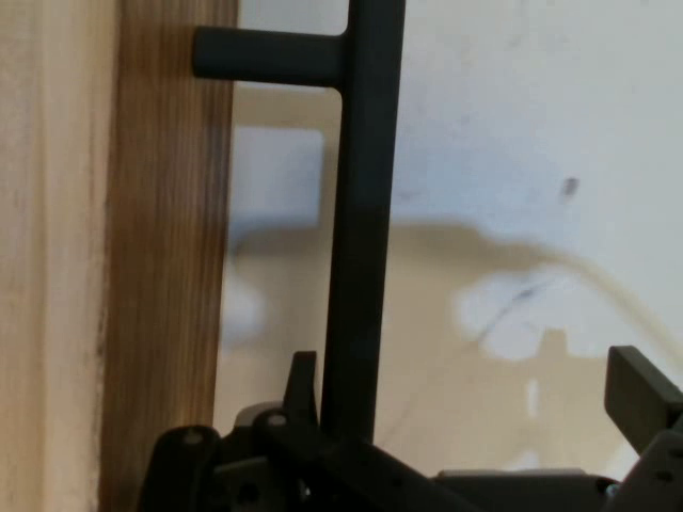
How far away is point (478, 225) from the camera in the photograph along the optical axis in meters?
0.240

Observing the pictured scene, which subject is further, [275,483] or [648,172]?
[648,172]

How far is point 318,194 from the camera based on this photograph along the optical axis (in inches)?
9.50

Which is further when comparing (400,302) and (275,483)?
(400,302)

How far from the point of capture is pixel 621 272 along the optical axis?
23.8 cm

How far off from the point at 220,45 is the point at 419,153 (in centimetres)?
10.4

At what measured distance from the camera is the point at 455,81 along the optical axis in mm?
238

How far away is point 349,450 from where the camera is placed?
10.9cm

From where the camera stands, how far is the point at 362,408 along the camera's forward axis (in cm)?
15.1

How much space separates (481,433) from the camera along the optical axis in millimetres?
241

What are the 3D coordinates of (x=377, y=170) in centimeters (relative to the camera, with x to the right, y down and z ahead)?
(0.8, -2.0, 14.8)

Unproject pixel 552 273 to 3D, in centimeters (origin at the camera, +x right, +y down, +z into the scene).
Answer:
(7.7, 0.7, 23.9)

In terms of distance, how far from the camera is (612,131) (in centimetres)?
23.7

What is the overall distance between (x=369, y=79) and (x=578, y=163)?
121mm

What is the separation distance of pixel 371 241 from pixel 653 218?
0.139m

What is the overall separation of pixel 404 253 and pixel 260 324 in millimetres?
61

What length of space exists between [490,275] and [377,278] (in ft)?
0.334

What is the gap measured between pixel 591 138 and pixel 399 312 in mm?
94

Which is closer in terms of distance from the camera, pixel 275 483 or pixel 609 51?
pixel 275 483

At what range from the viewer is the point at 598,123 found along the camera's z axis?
237 millimetres

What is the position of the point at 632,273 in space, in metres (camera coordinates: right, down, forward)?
(0.106, 0.007, 0.238)
